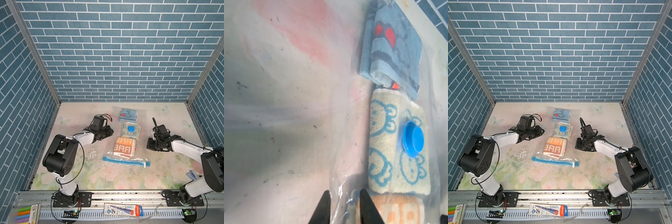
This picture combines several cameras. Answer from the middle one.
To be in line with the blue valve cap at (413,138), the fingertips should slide 9.7 centimeters to the right.
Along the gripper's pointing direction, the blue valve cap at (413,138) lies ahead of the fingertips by 8.6 centimeters.
